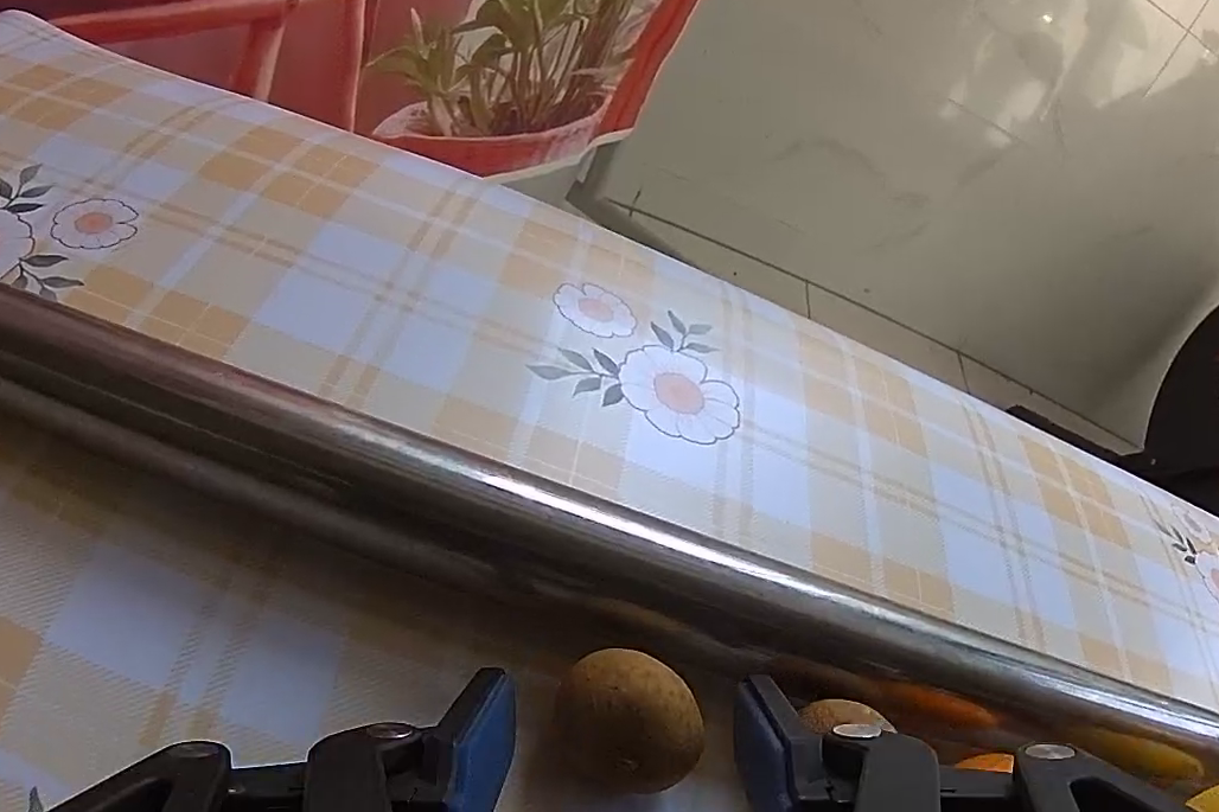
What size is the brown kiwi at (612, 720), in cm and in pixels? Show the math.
Physical size ≈ 2.7 cm
Edge pixels: (559, 720), (702, 720)
Apparent size = 702 - 559 = 143 px
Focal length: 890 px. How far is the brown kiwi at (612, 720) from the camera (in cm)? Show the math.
Distance = focal length * physical size / apparent size = 890 * 2.7 / 143 = 16.8 cm
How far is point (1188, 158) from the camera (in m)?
1.11
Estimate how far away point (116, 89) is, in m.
0.27
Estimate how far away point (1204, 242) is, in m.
1.20
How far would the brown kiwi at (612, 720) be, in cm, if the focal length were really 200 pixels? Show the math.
Distance = focal length * physical size / apparent size = 200 * 2.7 / 143 = 3.8 cm
